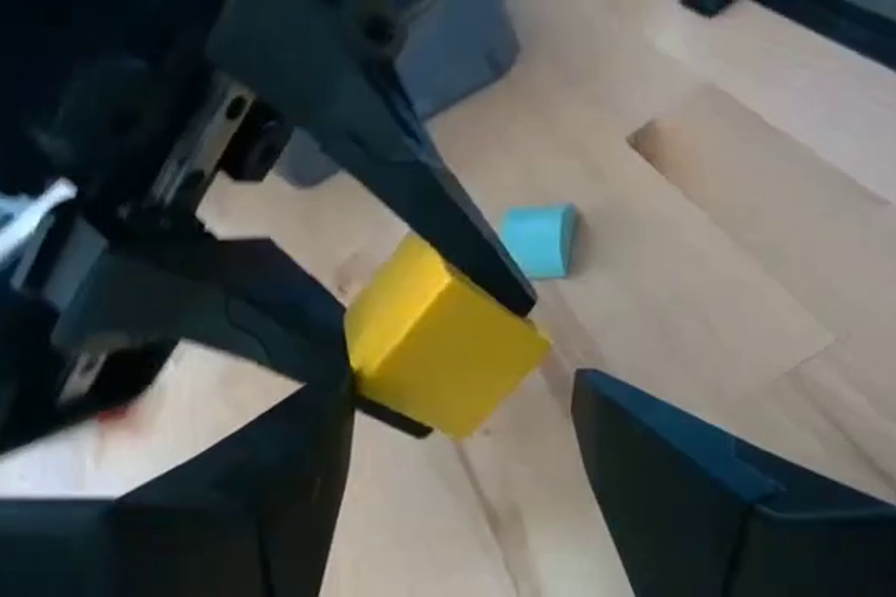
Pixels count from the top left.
front-most of the yellow block, the grey bin = the yellow block
the yellow block span across = 4 centimeters
Euclidean the grey bin at pixel [462, 47]–the yellow block at pixel [443, 350] = 26 centimeters
